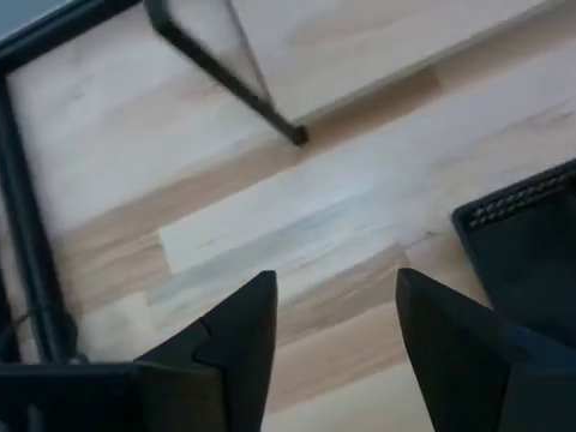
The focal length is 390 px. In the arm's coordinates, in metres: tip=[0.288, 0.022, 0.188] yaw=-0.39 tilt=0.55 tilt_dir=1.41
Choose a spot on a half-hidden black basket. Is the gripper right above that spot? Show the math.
Half-hidden black basket: at (569, 235)
Spot straight below the gripper: (348, 290)
Offset right in the image ≈ 0.162 m
Offset up in the image ≈ 0.038 m
Image right, in the arm's axes = (cos(yaw), sin(yaw)) = (cos(-0.39), sin(-0.39)) = (0.925, -0.380)
Image up, in the arm's axes = (-sin(yaw), cos(yaw)) = (0.380, 0.925)
Move = offset right * image right + offset up * image up = 0.162 * (0.925, -0.380) + 0.038 * (0.380, 0.925) = (0.164, -0.026) m
New position = tip + move = (0.288, 0.022) + (0.164, -0.026) = (0.452, -0.004) m
Length of the move = sqrt(0.164^2 + (-0.026)^2) = 0.166 m
Lined up (within 0.02 m)? 0.166 >= 0.02, so no
